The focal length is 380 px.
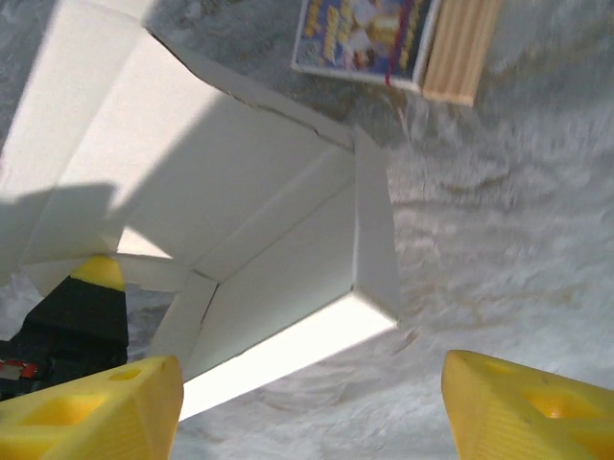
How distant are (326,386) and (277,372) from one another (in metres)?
0.150

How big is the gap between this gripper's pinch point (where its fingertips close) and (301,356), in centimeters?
6.8

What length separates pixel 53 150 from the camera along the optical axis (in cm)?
16.3

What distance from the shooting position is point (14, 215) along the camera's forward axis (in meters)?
0.190

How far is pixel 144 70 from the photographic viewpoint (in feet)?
0.467

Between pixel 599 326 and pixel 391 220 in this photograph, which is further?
pixel 599 326

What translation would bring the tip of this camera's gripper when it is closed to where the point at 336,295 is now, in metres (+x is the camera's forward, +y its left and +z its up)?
(0.045, -0.009, 0.011)

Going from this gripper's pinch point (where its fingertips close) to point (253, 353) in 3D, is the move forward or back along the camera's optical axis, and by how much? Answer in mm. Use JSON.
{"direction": "forward", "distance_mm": 68}

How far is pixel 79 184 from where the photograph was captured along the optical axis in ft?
0.620

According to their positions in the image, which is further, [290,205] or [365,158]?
[290,205]

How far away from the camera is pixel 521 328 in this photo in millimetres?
232

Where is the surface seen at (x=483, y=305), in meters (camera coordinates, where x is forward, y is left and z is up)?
(0.240, -0.113, -0.048)

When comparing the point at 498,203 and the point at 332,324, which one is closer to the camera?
the point at 332,324

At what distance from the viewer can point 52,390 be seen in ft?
0.242

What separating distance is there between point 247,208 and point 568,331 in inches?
8.32

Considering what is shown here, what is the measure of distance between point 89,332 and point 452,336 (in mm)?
234

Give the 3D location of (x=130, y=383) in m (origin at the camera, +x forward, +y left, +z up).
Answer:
(0.075, 0.036, -0.031)

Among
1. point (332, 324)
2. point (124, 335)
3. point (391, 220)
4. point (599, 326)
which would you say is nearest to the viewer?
point (332, 324)

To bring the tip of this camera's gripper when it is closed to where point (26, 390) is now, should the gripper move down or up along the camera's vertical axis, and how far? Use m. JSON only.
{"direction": "down", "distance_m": 0.047}

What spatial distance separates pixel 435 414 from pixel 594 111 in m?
0.216

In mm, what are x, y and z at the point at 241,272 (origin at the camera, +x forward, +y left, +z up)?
(304, 54, -34)

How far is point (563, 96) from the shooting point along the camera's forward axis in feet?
0.673

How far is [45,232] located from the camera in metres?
0.213

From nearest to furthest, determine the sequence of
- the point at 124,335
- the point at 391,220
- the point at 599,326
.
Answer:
the point at 391,220 < the point at 599,326 < the point at 124,335

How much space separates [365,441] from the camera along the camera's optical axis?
29.5 cm

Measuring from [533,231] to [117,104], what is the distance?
229 millimetres

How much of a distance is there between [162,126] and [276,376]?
0.413 ft
